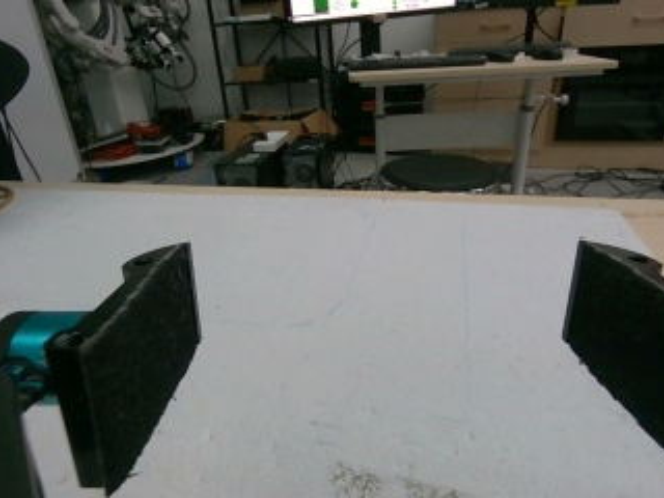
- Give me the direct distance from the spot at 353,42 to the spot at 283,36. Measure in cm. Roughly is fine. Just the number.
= 51
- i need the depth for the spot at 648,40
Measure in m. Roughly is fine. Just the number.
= 1.98
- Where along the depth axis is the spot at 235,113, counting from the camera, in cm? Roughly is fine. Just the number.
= 325
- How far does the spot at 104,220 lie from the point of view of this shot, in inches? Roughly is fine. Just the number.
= 17
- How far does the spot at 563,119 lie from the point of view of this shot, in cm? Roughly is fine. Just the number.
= 231
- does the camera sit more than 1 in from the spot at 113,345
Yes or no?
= yes
